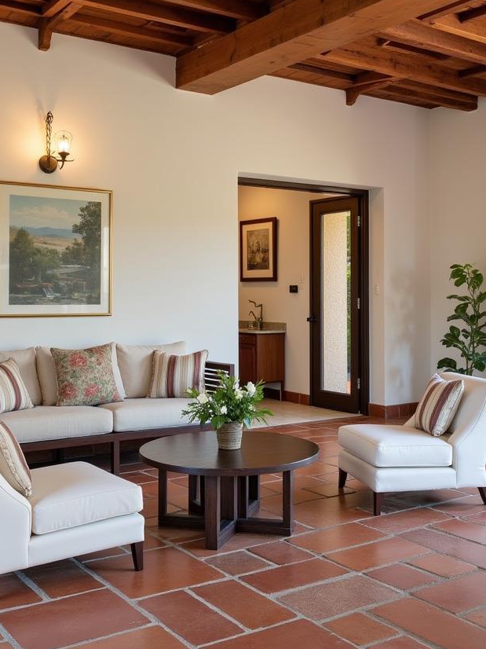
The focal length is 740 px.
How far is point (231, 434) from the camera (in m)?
4.059
